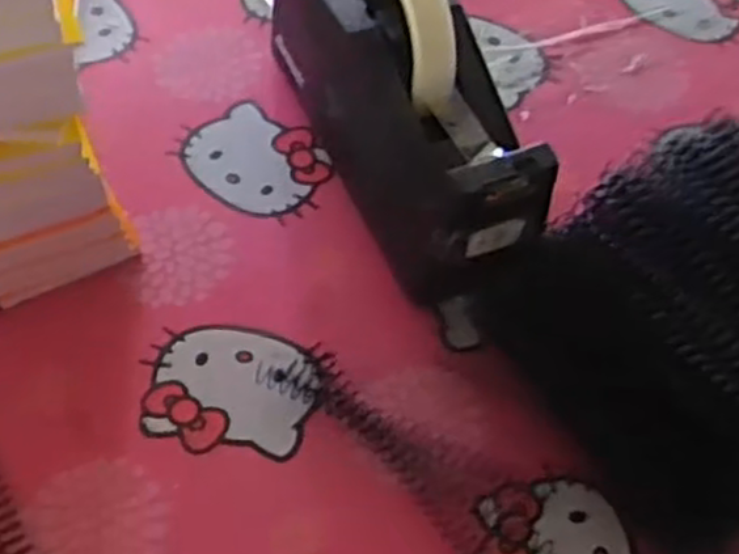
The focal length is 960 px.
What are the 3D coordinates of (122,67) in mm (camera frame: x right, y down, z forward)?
(-154, -130, 579)

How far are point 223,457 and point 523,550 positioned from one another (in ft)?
0.479

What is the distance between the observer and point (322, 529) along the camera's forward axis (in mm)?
446

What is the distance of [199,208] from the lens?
20.94 inches

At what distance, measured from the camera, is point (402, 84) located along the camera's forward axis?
0.493 meters

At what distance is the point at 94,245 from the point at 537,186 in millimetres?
220

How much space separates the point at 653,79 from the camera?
62.1 centimetres

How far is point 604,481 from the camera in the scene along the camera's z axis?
461 mm

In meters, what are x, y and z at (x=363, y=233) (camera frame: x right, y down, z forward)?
(-0.005, -0.024, 0.530)

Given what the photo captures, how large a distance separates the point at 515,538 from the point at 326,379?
0.116 m

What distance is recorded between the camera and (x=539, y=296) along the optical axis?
1.592 ft

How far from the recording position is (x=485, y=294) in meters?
0.505

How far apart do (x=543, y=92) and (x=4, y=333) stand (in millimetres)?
354

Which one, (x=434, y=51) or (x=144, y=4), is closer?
(x=434, y=51)

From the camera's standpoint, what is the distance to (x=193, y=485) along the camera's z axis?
447 millimetres

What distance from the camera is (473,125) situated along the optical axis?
1.555ft

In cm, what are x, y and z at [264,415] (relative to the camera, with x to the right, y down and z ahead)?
(-5.3, 6.9, 47.0)

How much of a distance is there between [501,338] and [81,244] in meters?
0.218

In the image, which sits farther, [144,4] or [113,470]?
[144,4]

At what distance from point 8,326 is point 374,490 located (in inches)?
7.99
